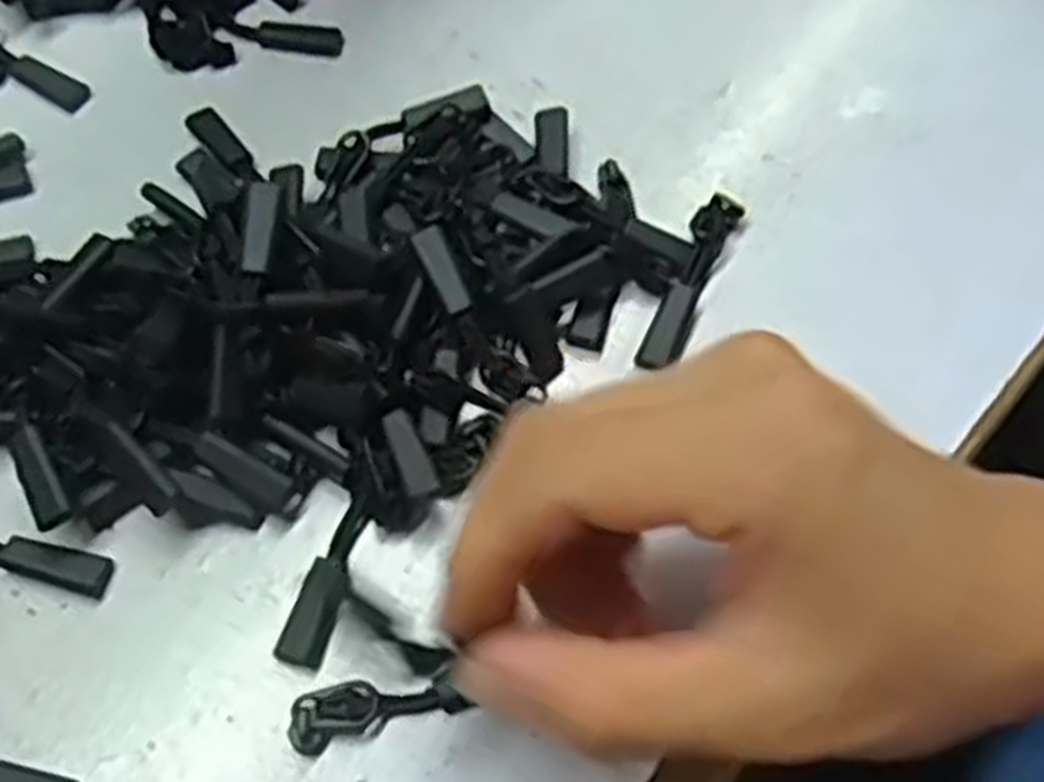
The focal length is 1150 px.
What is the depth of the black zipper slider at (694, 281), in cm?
29.2
